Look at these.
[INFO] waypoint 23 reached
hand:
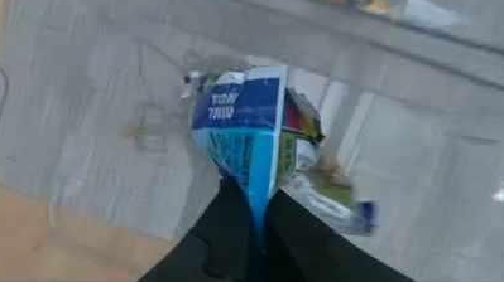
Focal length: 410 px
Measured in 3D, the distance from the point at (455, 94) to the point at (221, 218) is 18.1 cm.
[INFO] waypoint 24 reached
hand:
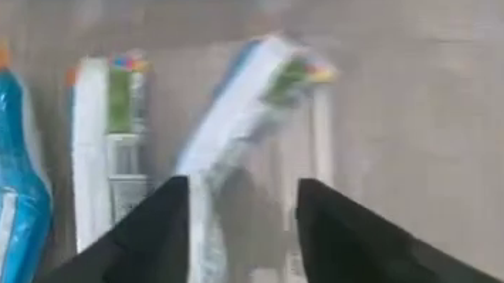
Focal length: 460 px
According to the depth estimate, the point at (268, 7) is 20.6 cm from the camera.
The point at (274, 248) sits 19.4 cm from the camera.
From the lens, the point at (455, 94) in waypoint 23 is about 21.7 cm away.
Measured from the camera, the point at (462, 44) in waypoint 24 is 21.2 cm away.
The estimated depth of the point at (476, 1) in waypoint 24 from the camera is 21.6 cm.
